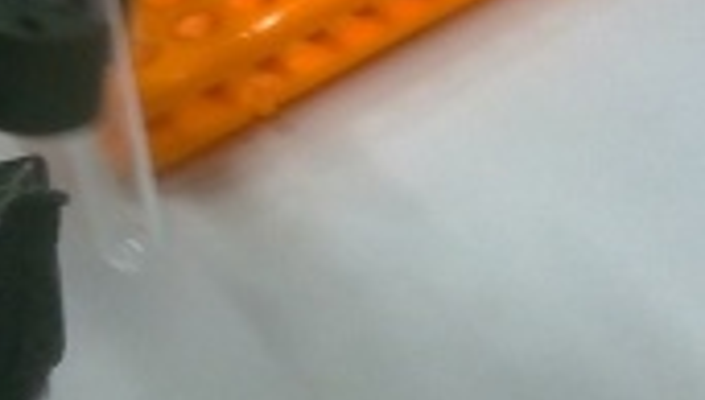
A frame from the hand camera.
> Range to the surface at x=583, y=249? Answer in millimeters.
284 mm.
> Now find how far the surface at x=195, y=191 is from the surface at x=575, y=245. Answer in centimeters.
13.0 cm.
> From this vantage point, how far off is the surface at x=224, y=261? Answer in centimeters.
29.4 cm.
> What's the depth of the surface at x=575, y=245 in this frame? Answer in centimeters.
28.6 cm.
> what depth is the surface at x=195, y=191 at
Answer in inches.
12.4 in.
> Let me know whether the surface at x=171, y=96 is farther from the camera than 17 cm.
Yes.
